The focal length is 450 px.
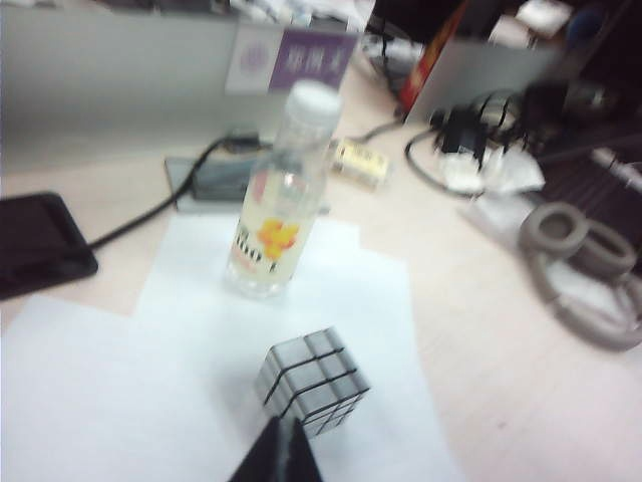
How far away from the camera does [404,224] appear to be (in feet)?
1.982

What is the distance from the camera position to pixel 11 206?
408mm

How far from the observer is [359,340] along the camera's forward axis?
0.438m

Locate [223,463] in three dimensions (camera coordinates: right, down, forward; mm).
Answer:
(-75, 155, 321)

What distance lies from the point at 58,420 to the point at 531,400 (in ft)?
1.361

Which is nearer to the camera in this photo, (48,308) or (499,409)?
(48,308)

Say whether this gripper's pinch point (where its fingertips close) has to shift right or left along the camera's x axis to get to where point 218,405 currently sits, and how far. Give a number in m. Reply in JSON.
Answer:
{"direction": "left", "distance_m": 0.076}

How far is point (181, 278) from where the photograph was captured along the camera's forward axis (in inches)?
16.54

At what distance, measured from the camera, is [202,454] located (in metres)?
0.321

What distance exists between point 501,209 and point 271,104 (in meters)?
0.383

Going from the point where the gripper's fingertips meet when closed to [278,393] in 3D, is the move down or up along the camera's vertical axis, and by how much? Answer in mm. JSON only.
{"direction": "down", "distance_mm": 73}

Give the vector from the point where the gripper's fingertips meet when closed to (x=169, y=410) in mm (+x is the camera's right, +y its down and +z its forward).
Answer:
(-108, 85, 240)

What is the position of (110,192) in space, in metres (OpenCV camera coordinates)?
(-0.224, -0.051, 0.469)

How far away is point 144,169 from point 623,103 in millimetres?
1188

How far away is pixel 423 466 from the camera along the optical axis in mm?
370

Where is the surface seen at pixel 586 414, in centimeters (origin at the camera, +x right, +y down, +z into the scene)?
(26.4, 17.7, 47.1)

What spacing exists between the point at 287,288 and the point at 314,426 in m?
0.154

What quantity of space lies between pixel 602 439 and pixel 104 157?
1.942 feet

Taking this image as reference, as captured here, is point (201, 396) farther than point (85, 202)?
No

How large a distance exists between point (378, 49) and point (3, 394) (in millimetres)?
907

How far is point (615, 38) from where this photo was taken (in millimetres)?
930

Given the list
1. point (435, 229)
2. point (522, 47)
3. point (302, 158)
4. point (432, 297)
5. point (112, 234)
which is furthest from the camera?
point (522, 47)

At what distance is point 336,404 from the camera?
320mm

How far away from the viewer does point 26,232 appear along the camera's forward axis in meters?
0.393

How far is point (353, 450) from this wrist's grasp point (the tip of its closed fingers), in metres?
0.295

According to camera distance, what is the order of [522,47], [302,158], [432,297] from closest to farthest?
[302,158] < [432,297] < [522,47]

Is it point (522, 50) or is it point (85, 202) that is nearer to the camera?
point (85, 202)
